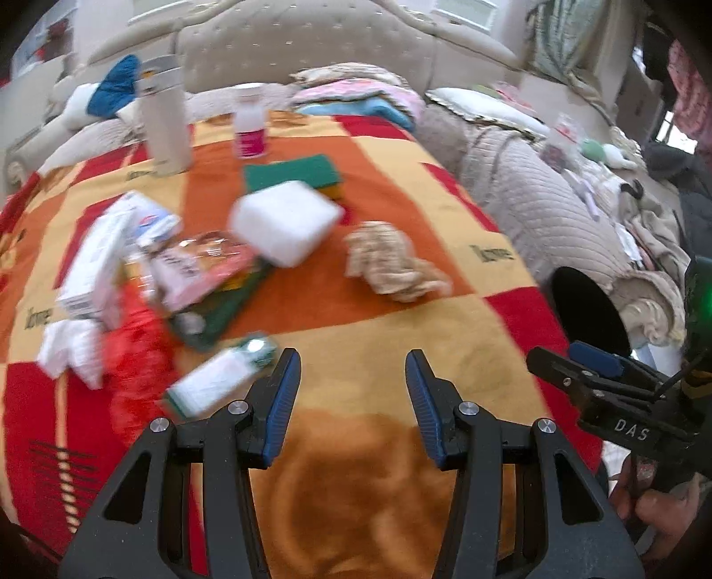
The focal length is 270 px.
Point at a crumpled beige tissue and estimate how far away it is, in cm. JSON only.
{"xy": [394, 263], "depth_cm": 20.0}
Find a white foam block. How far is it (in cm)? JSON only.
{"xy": [285, 223], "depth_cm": 17.7}
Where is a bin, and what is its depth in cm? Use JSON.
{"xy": [588, 307], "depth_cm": 33.7}
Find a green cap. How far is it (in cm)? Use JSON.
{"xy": [259, 349], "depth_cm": 15.2}
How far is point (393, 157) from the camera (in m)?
0.38
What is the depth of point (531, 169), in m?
0.81
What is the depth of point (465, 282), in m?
0.24
